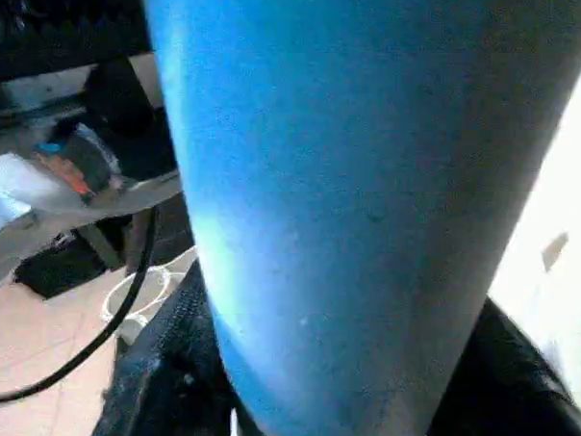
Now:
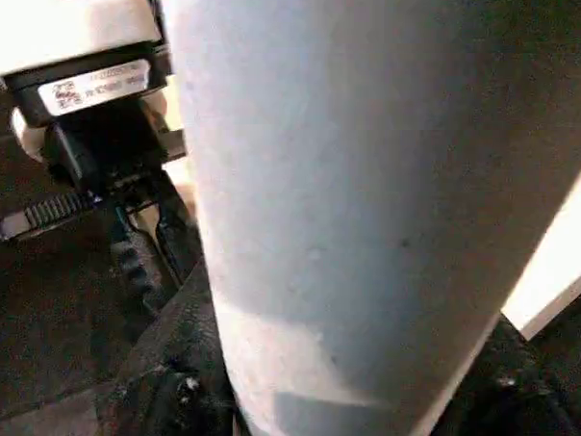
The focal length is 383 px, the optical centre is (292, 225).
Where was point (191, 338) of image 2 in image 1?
on the gripper
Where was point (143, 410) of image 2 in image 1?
on the gripper
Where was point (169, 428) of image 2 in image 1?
on the gripper
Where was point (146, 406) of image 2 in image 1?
on the gripper
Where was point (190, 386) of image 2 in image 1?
on the gripper
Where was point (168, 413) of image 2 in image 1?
on the gripper
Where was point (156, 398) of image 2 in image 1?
on the gripper
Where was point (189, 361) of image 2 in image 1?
on the gripper
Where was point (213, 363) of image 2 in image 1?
on the gripper
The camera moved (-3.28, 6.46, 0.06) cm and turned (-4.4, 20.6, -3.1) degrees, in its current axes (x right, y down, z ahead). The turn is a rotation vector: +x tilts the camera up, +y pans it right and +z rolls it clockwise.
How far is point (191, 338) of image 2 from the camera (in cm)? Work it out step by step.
In image 1: it moves with the camera, so can't triangulate
Depth by eye ≈ 7.6 cm
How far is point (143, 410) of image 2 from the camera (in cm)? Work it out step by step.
In image 1: it moves with the camera, so can't triangulate
Depth by eye ≈ 6.4 cm
